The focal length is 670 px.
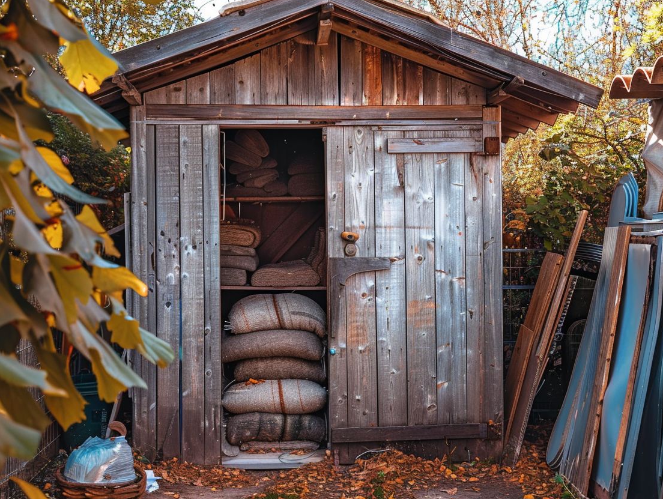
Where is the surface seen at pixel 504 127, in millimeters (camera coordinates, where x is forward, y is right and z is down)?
(6403, 1642, -1155)

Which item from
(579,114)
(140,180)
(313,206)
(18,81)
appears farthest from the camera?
(579,114)

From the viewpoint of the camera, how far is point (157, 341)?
2.94 feet

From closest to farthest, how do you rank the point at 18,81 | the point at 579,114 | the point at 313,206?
the point at 18,81, the point at 313,206, the point at 579,114

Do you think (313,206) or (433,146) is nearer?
(433,146)

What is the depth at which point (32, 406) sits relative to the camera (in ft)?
2.39

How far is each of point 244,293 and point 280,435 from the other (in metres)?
1.71

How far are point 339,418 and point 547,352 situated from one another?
166cm

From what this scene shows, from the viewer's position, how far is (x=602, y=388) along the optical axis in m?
4.26

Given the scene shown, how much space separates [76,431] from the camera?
17.2ft

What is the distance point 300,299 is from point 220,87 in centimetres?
192

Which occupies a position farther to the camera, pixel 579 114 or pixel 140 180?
pixel 579 114

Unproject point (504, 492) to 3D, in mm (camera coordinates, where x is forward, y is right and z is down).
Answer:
(4597, 1189, 1669)

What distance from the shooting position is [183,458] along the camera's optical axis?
16.6 feet

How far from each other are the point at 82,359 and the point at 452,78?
13.0ft

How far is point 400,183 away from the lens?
518cm

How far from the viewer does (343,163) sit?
5144mm

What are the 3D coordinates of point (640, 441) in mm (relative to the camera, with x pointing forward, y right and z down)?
(3996, 1841, 1141)

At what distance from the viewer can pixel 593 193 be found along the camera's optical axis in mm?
6418

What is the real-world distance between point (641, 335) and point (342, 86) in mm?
2726

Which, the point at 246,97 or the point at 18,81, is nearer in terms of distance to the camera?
the point at 18,81

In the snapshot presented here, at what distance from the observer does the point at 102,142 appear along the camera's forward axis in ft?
2.69

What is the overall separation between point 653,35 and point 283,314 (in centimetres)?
552
